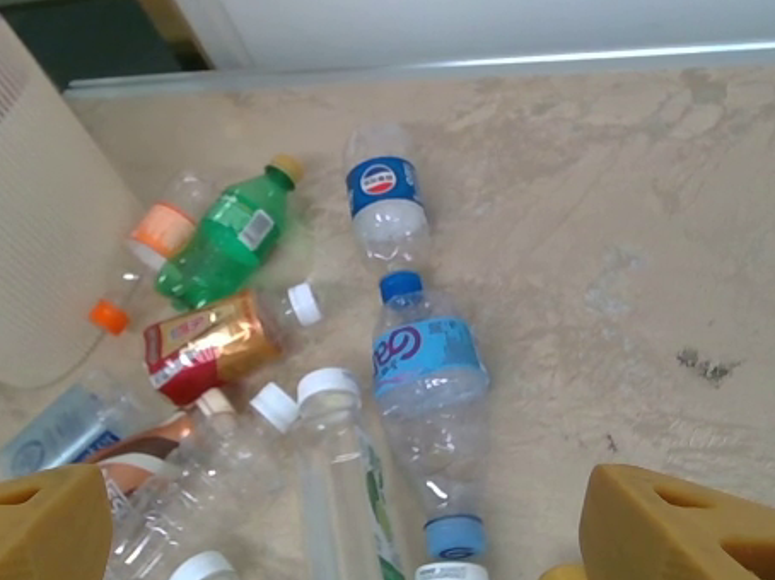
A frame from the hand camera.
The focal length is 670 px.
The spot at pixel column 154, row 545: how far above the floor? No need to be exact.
43 millimeters.

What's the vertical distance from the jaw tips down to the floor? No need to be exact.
319 millimeters.

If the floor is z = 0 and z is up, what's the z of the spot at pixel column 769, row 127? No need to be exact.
0 millimeters.

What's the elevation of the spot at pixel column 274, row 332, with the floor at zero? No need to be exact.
33 millimeters.

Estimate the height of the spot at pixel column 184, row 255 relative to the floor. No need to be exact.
44 millimeters.

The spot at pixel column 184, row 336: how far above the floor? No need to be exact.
59 millimeters.

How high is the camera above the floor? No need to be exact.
408 millimeters.

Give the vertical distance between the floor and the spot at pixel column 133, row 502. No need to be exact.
46 millimeters.

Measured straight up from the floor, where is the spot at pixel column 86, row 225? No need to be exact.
89 millimeters.

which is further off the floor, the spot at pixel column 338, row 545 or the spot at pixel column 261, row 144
The spot at pixel column 338, row 545.

